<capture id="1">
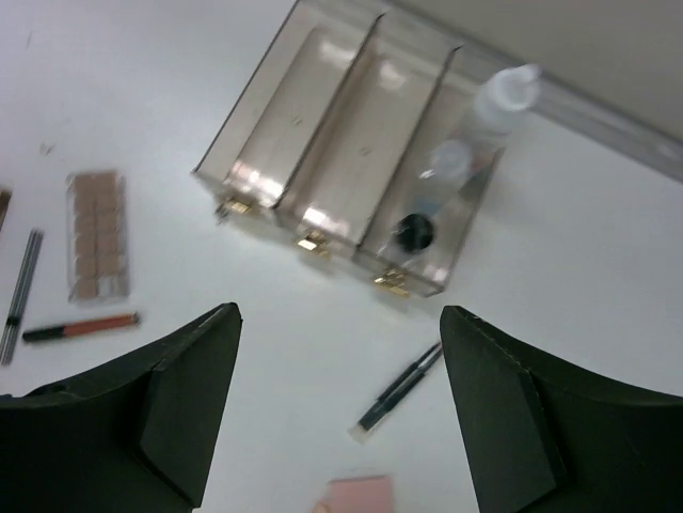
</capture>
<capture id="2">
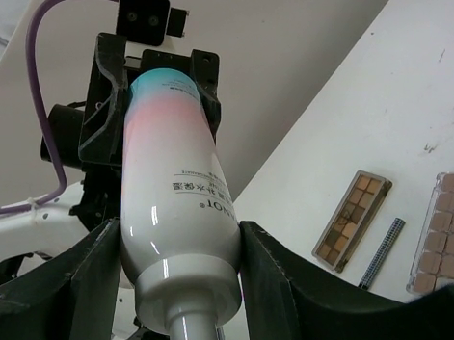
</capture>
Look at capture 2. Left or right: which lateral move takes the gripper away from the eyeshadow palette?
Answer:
left
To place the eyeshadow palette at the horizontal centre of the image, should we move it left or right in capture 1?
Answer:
right
